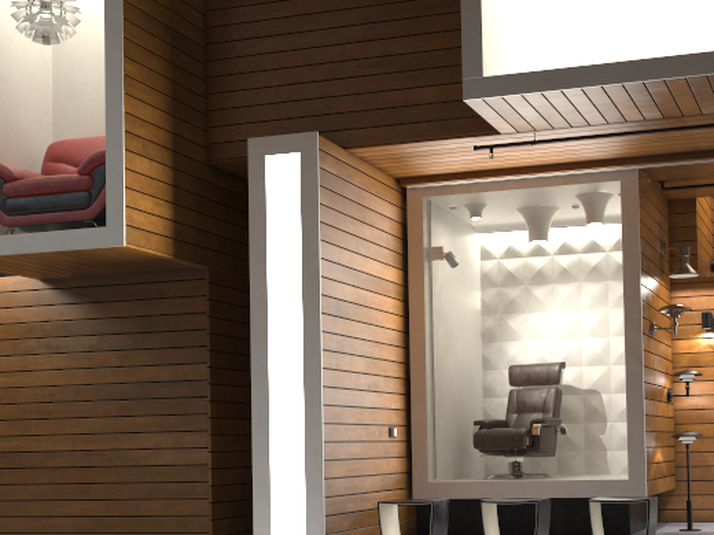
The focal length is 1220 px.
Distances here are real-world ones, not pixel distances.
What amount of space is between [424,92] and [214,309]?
7.87ft

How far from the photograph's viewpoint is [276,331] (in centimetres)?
902

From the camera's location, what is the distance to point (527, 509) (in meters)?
10.1

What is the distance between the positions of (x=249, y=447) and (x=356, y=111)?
9.59 ft

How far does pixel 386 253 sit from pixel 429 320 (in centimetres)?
76

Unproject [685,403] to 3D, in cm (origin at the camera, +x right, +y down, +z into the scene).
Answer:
(309, 127, 1115)

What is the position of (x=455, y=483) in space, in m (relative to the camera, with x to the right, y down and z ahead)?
(0.82, 1.82, 10.14)

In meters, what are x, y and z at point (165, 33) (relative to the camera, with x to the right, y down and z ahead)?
(-1.42, -1.74, 9.57)

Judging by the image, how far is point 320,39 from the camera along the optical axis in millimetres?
9738

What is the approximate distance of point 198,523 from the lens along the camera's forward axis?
961cm

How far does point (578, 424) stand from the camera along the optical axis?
1148 cm

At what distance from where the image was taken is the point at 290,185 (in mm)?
9125

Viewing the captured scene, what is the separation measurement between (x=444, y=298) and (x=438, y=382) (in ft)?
2.59

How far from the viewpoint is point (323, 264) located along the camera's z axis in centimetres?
901

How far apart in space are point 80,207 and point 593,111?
12.3 feet

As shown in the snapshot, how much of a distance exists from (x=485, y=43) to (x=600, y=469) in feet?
15.7

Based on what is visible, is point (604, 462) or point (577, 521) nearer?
point (577, 521)

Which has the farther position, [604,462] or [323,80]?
[604,462]

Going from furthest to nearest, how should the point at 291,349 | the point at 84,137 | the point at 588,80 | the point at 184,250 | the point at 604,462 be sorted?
1. the point at 604,462
2. the point at 84,137
3. the point at 184,250
4. the point at 291,349
5. the point at 588,80

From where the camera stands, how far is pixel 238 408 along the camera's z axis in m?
10.1

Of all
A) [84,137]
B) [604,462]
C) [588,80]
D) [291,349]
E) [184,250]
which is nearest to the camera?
[588,80]

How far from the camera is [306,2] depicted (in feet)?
32.2
